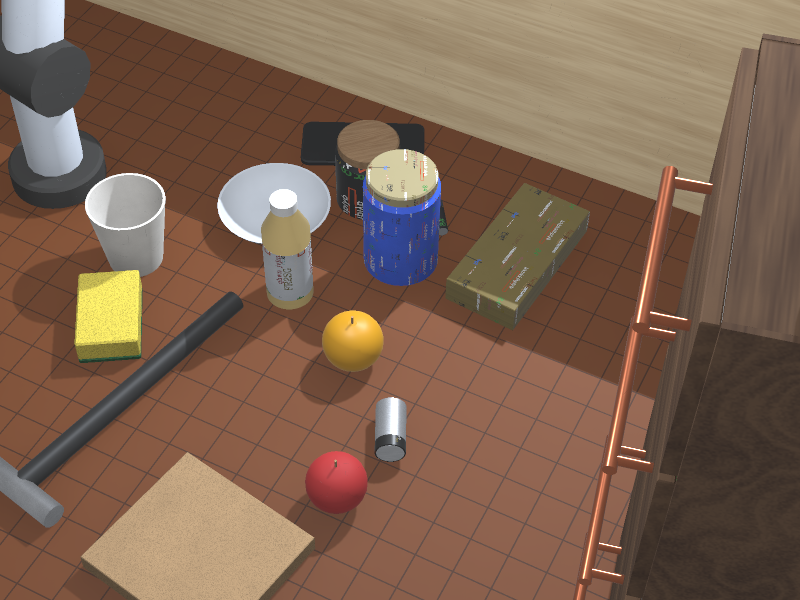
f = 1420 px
Tell me the distance between the camera and the jar at <401, 217>. Measure in m. Round it. Format: JSON
=> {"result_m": 1.6}
Pick the nearer of pixel <439, 159> and the box at <198, 542>. Format: JSON
=> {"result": "box at <198, 542>"}
Find the real distance, not the image one, between the box at <198, 542> and the jar at <401, 217>. Measure in m. Round it. Format: JSON
=> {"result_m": 0.4}
What's the distance from my viewpoint to the bowl at <255, 191> in m? Round it. Format: JSON
=> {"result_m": 1.7}
Estimate how far from the lens pixel <346, 219> is. Measure in m. Round it. Format: JSON
=> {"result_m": 1.7}
